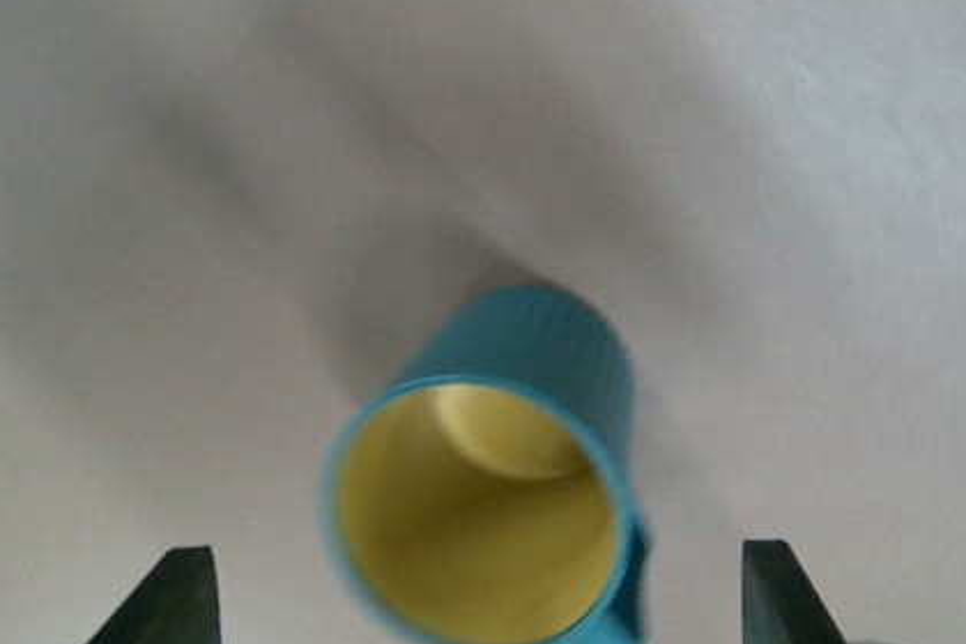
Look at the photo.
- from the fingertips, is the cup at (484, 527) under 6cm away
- Nope
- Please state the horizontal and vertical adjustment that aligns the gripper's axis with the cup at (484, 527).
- Left: 0.6cm, then down: 4.6cm
